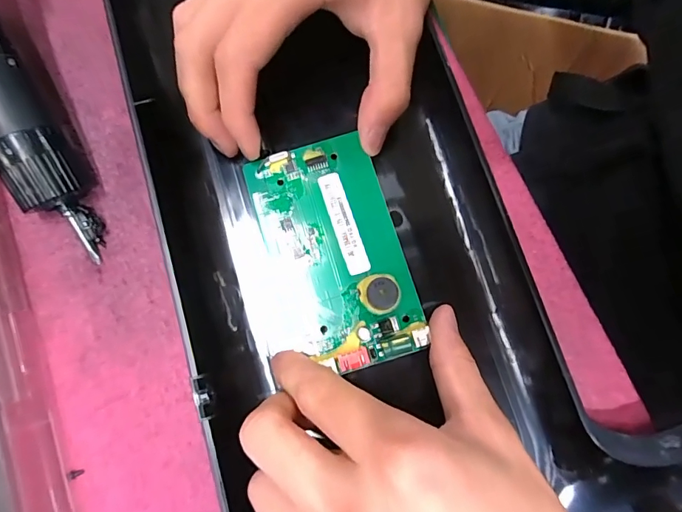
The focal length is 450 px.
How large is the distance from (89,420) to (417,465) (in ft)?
0.514

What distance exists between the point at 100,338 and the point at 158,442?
55 millimetres

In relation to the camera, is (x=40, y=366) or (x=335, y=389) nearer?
(x=335, y=389)

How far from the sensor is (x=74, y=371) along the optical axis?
207 millimetres

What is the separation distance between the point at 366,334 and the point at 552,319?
3.56 inches

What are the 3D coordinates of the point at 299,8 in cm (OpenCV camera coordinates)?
(-1.6, -9.7, 17.6)

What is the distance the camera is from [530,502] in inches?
5.33

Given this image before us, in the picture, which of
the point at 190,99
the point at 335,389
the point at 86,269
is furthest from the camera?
the point at 86,269

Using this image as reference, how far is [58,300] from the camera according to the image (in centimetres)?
21.3

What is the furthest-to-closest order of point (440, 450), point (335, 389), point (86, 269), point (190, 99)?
point (86, 269) > point (190, 99) > point (335, 389) > point (440, 450)

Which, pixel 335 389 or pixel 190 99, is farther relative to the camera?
pixel 190 99

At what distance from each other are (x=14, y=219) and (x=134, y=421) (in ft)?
0.381

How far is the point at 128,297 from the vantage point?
214 millimetres

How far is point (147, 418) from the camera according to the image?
7.95 inches

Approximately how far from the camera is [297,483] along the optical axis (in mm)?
136

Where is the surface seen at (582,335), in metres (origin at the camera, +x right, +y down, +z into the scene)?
(0.112, 0.037, 0.208)

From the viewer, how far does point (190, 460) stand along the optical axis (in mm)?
199

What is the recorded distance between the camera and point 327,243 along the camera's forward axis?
208 millimetres

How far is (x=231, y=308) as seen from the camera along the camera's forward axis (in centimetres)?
20.9

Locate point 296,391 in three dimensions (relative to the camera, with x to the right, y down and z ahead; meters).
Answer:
(-0.016, 0.050, 0.165)

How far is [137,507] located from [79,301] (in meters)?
0.096

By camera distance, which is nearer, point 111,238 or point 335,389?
point 335,389

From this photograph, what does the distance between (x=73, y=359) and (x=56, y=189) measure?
0.256ft
